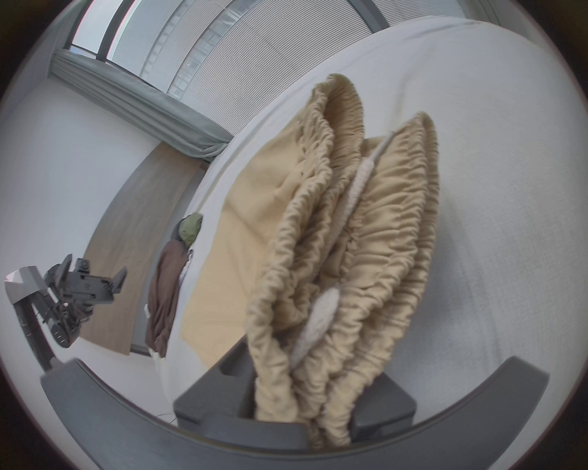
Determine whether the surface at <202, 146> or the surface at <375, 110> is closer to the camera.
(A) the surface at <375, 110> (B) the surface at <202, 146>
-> (A) the surface at <375, 110>
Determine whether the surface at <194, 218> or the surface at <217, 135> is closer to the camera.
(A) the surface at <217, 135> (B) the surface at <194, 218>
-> (B) the surface at <194, 218>
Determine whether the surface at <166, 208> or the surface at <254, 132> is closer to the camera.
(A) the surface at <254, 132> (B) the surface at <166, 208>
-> (A) the surface at <254, 132>
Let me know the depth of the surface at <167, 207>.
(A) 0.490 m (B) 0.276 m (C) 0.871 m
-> (C) 0.871 m
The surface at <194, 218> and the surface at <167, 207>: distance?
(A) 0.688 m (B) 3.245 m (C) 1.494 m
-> (A) 0.688 m
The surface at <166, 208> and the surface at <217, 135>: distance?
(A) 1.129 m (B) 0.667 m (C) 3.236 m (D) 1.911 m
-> (B) 0.667 m
